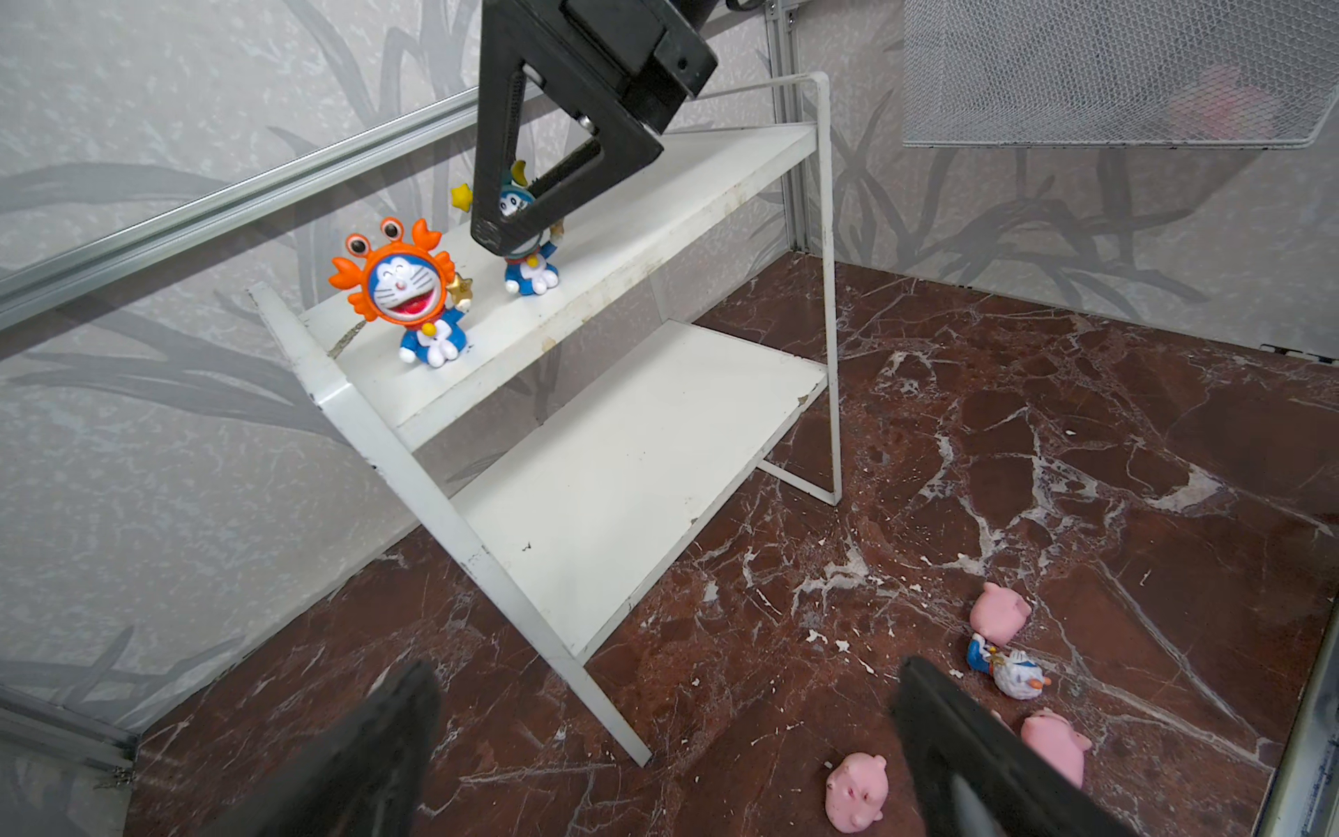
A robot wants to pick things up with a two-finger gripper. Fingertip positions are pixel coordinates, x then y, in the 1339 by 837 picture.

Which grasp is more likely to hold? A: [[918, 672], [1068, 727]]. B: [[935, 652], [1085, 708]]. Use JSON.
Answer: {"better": "B", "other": "slips"}

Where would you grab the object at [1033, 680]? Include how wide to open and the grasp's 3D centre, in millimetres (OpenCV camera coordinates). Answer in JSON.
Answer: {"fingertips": [[962, 599], [1048, 710]], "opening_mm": 82, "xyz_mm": [253, 165, 355]}

